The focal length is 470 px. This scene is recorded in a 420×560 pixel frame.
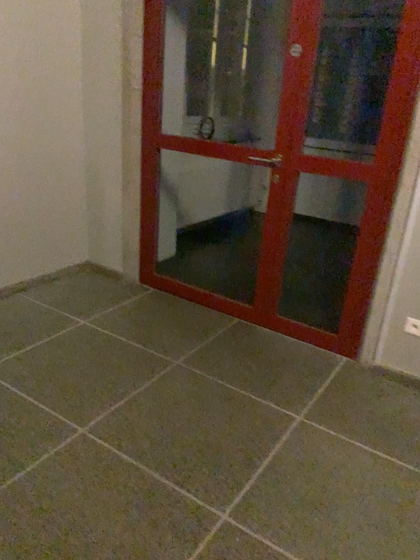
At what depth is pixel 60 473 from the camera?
1790mm

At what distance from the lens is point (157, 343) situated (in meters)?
2.74

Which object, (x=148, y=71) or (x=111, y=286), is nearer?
(x=148, y=71)

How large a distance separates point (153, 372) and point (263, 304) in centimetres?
82

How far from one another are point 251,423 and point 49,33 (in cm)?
264

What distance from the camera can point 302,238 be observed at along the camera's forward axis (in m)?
4.81

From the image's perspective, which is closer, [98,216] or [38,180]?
[38,180]

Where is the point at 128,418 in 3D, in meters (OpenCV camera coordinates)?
(-0.36, 0.62, 2.11)

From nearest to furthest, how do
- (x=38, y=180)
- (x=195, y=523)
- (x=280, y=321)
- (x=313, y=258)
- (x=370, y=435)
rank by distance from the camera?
(x=195, y=523) → (x=370, y=435) → (x=280, y=321) → (x=38, y=180) → (x=313, y=258)

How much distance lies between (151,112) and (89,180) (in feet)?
2.61

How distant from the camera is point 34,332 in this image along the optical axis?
108 inches

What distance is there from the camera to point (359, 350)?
2.66 m

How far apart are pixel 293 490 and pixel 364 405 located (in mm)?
711

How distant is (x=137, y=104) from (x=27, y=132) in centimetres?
73

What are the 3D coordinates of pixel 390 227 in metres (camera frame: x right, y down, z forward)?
(0.90, -0.26, 2.33)

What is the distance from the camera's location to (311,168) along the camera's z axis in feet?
8.24

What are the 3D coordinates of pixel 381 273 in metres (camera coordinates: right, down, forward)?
(0.89, -0.03, 2.43)

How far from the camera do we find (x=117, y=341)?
108 inches

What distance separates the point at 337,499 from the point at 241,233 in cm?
334

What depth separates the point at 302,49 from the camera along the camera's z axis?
2.36 m

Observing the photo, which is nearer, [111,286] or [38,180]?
[38,180]

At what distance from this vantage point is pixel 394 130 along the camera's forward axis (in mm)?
2222

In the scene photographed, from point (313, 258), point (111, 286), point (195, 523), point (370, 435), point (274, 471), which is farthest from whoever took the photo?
point (313, 258)
